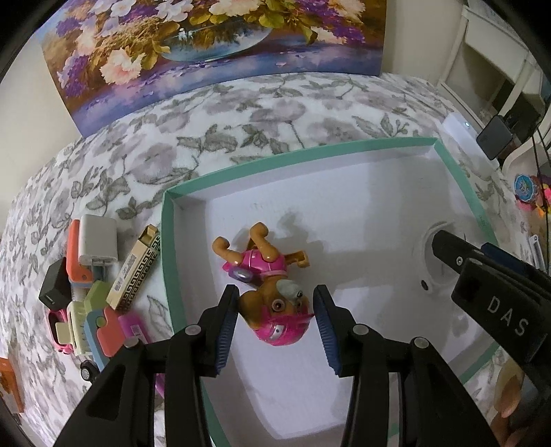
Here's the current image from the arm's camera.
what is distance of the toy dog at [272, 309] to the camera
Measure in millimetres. 109 mm
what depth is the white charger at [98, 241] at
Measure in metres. 0.146 m
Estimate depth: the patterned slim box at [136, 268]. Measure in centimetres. 14.6 cm
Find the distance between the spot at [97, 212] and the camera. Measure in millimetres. 186 mm
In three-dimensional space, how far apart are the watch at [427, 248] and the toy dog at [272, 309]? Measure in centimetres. 13.3 cm
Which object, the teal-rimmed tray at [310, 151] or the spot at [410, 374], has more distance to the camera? the teal-rimmed tray at [310, 151]
